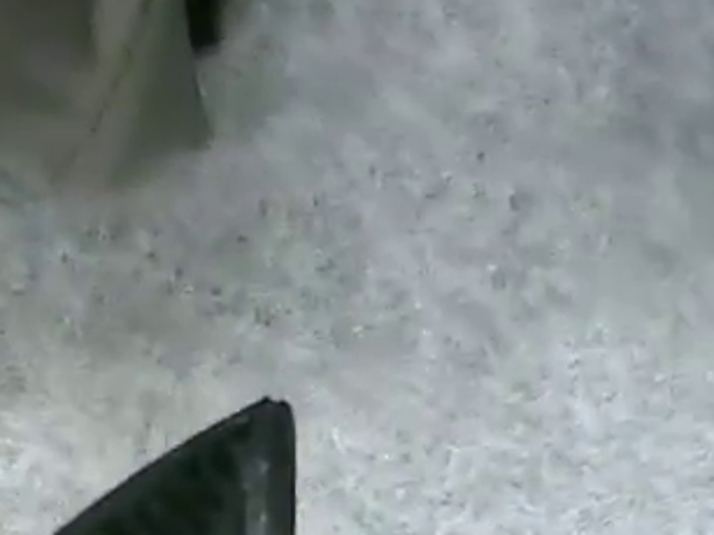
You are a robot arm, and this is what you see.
depth reading for the surface at (554,264): 8.2 in
straight-line distance the surface at (101,424) to the surface at (475,266): 3.5 in
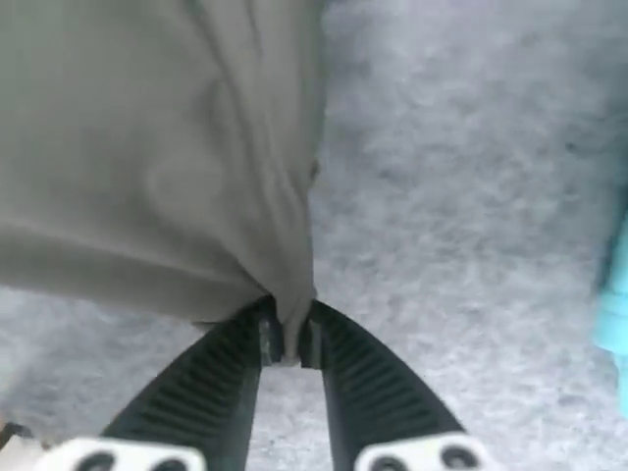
depth reading for the surface at (183,453): 3.0 in
straight-line distance the surface at (464,28) to the surface at (29,217): 5.3 in
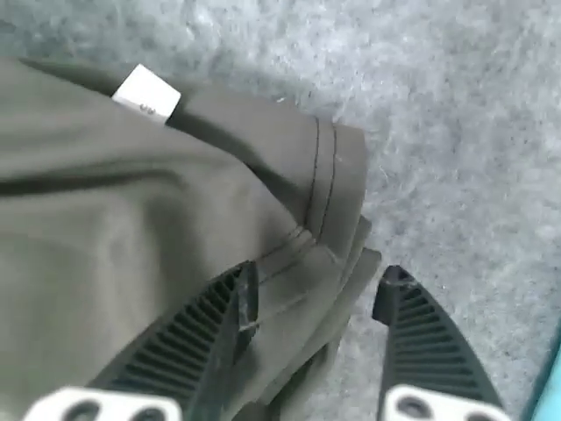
depth reading for the surface at (509,224): 7.3 in
straight-line distance the surface at (115,186) to the surface at (441,237): 5.5 in
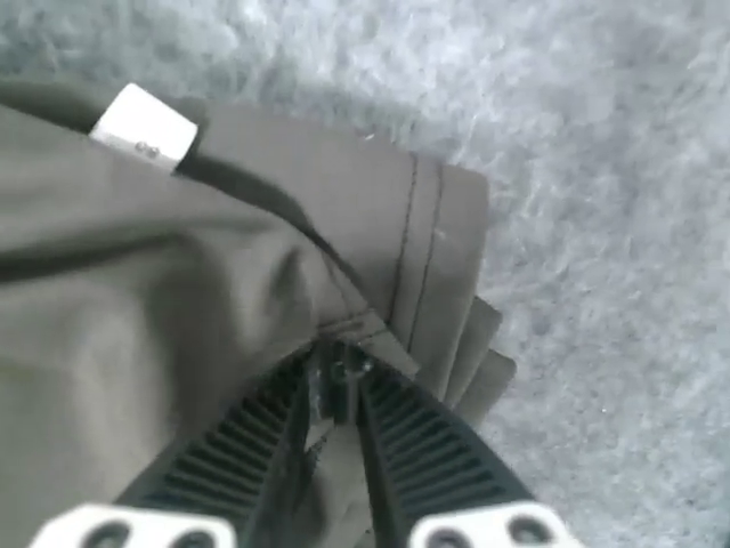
depth reading for the surface at (98,104): 4.4 in
straight-line distance the surface at (667,481) to the surface at (248,367): 6.0 in
